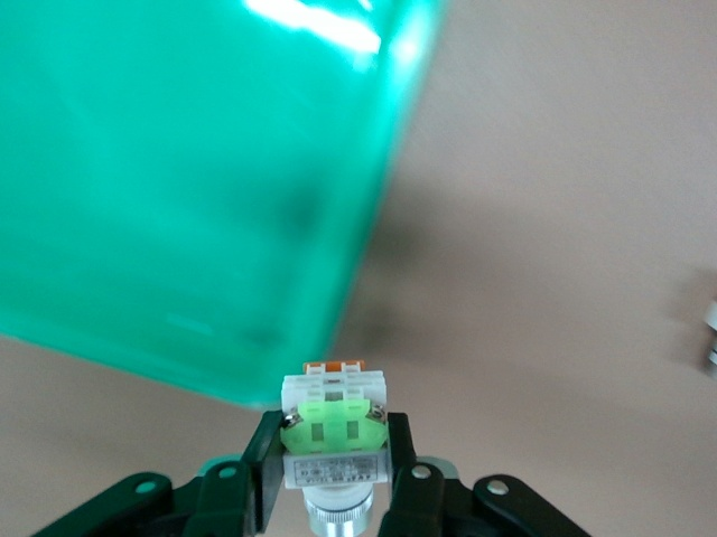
Seen from the camera, the spot at (436, 418) lies further off than the spot at (82, 173) by about 0.047 meters.
